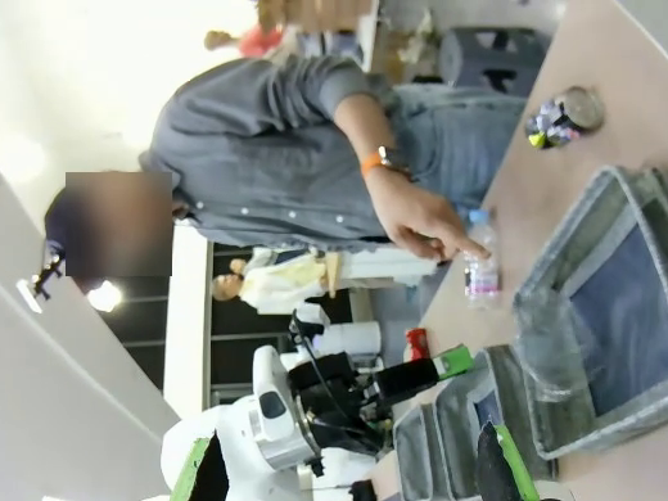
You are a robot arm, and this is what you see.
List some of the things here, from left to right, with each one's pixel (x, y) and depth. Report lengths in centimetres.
- red can: [416, 339], 120.0 cm
- clear plastic bottle: [482, 276], 75.8 cm
- gray fabric storage bin: [493, 391], 80.0 cm
- clear plastic bag: [554, 346], 55.4 cm
- metal drink can: [576, 112], 43.6 cm

